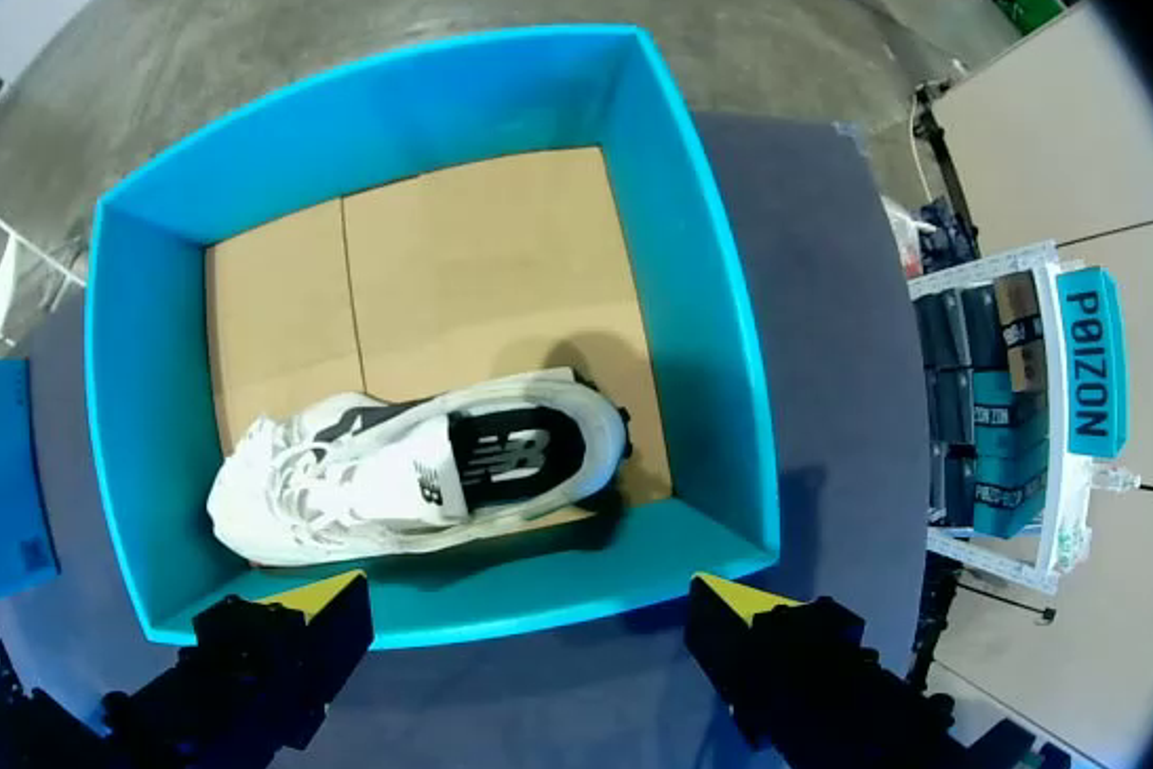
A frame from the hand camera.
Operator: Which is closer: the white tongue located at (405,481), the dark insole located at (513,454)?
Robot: The white tongue.
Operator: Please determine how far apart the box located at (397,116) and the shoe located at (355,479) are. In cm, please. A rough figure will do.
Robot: Around 23 cm.
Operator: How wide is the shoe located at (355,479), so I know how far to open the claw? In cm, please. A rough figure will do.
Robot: Around 8 cm.
